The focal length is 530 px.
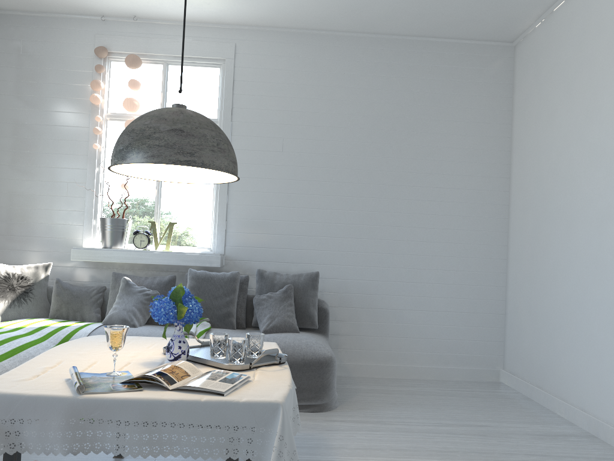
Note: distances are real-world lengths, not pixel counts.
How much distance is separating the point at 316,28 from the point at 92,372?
458 cm

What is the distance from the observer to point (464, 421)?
4182mm

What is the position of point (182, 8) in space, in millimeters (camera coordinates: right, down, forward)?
(-1257, -2336, 5373)

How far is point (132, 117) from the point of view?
569 cm

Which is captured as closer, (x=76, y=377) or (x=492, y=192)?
(x=76, y=377)

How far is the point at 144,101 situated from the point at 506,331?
4.60 metres

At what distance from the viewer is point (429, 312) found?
5.72m

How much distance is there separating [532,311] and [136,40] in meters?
4.91

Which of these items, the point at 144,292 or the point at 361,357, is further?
the point at 361,357

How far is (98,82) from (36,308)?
2.38 metres

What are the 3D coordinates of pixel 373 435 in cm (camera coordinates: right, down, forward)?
(47, 137, 374)

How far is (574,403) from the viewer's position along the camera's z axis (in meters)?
4.32

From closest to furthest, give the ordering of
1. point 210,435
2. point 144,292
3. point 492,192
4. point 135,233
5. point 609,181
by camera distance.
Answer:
point 210,435, point 609,181, point 144,292, point 135,233, point 492,192

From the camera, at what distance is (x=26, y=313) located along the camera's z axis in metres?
4.88

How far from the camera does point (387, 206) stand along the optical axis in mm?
5732

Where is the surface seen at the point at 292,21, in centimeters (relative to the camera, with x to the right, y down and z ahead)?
(-15, -228, 554)

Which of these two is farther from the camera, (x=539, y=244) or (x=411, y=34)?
(x=411, y=34)

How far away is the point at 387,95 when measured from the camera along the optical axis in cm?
577

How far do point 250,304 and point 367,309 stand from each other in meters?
1.29

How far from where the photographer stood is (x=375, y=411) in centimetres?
434

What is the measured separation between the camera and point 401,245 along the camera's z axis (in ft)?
18.8

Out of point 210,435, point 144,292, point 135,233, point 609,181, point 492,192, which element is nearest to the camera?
point 210,435

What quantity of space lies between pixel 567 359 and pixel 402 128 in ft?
9.24
